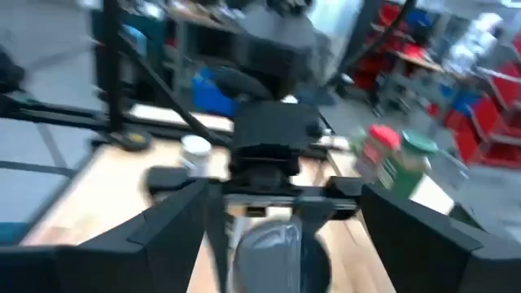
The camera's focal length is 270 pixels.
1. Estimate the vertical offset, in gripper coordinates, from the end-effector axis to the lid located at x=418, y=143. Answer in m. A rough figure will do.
down by 0.06 m
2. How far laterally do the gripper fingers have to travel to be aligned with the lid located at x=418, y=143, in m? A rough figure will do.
right by 0.19 m
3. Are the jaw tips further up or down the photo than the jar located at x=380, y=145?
down
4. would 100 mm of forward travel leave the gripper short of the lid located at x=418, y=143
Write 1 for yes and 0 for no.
1
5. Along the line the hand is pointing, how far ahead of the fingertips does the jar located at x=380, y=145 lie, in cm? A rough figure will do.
around 29 cm
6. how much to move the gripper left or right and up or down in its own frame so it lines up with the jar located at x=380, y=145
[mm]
right by 172 mm; down by 83 mm
